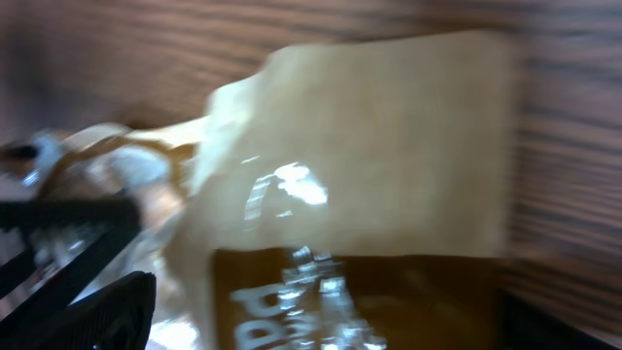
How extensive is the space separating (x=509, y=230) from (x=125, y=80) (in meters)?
0.147

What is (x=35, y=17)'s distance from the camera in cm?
13.9

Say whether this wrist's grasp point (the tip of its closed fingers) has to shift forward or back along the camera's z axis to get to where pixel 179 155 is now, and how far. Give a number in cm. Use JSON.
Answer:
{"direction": "forward", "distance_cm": 2.4}

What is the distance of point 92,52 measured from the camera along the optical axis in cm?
13.0

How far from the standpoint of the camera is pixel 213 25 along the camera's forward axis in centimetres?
10.3

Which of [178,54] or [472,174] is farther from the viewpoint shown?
[178,54]

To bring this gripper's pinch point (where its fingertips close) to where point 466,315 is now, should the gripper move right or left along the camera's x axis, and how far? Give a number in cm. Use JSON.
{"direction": "right", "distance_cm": 4.2}

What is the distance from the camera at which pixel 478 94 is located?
7.9 cm

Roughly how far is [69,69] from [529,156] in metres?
0.179

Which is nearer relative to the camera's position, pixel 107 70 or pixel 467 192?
pixel 467 192

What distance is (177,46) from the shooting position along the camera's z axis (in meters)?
0.112

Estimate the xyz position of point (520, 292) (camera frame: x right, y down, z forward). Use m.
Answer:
(0.061, 0.034, 0.090)

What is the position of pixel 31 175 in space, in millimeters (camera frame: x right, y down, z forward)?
(-120, 1, 136)

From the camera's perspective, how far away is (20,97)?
16.4 cm

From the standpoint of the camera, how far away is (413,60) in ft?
0.271

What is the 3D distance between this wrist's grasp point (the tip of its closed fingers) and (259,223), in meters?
0.025

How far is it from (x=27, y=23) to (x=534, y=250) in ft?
0.711

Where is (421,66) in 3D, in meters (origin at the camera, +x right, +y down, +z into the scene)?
(0.030, -0.028, 0.082)

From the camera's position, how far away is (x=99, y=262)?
0.124 metres

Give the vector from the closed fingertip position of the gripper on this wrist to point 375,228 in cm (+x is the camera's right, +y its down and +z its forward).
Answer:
(2.0, -1.9, -0.3)

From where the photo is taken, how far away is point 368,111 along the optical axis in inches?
3.49

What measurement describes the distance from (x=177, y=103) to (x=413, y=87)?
87 mm

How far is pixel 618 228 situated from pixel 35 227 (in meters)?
0.175

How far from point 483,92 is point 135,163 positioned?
124 mm
